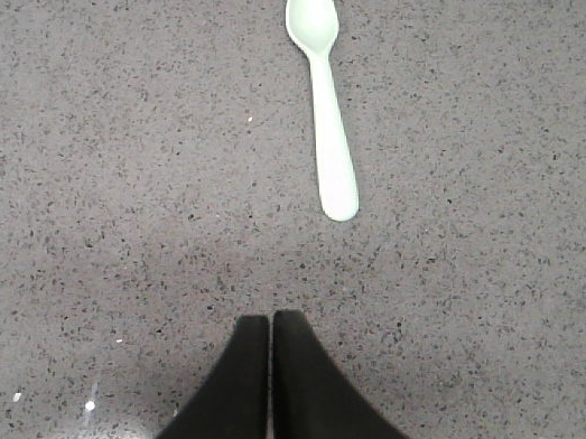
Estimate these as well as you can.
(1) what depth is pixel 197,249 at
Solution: 12 inches from the camera.
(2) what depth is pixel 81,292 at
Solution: 11 inches from the camera.
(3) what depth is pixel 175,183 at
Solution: 12 inches from the camera.
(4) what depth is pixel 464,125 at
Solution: 13 inches from the camera.
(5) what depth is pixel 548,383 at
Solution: 12 inches from the camera.
